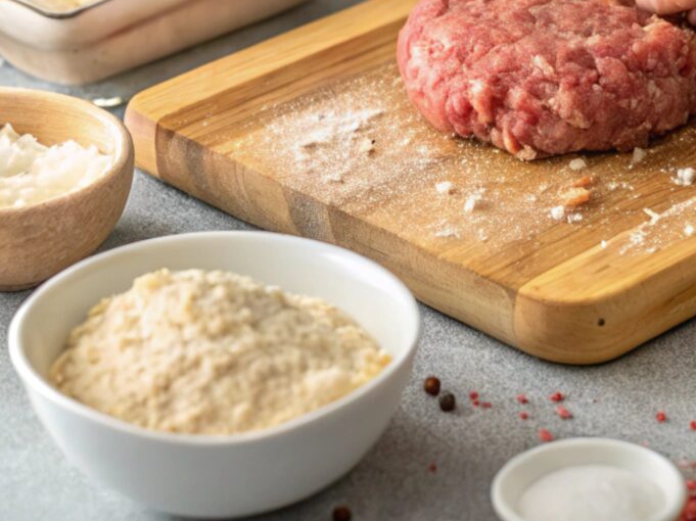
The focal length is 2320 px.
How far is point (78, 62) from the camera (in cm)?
93.4
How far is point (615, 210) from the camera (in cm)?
83.2
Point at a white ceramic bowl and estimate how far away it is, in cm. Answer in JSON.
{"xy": [241, 456], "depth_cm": 66.3}
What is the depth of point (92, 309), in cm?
72.1
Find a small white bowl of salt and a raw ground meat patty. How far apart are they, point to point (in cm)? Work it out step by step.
Small white bowl of salt: pixel (587, 503), depth ≈ 67.9 cm
Raw ground meat patty: pixel (548, 62), depth ≈ 86.8 cm
Gap in the image plane ≈ 13.1 cm
Depth gap = 86.8 − 67.9 = 18.9 cm
Straight-line distance = √(gap in the image plane² + depth gap²) = √(13.1² + 18.9²) = 23.0 cm
